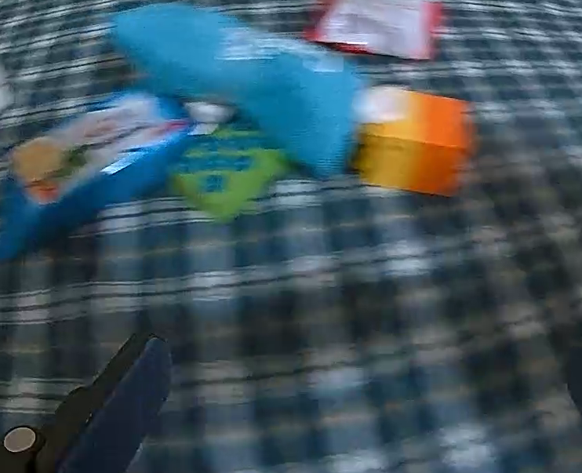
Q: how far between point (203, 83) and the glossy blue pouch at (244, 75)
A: 0.7 in
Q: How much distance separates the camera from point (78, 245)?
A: 7.5 in
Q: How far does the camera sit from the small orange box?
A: 7.3 in
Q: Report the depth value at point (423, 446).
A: 5.8 in
